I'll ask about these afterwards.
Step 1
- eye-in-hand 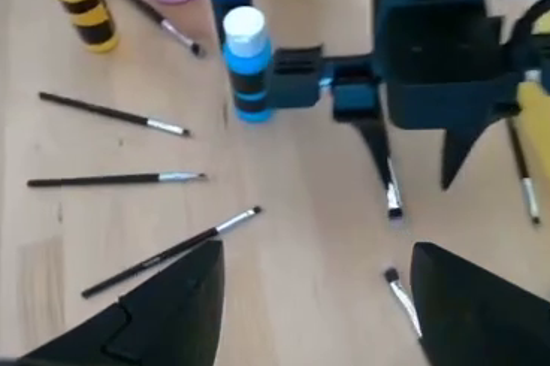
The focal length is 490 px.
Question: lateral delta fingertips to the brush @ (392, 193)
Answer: 7.2 centimetres right

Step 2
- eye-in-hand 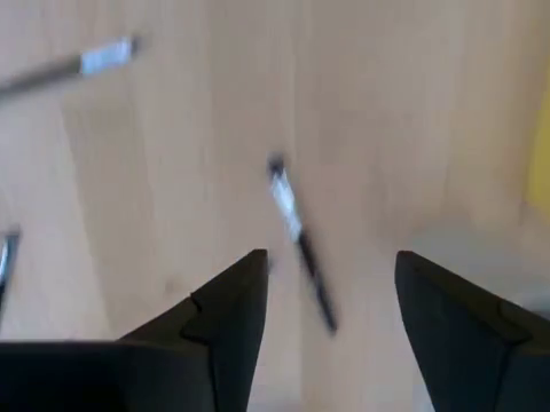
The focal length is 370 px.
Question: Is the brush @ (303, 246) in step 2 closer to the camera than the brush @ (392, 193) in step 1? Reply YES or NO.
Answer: YES

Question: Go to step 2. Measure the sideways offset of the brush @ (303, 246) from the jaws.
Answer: 0.9 centimetres left

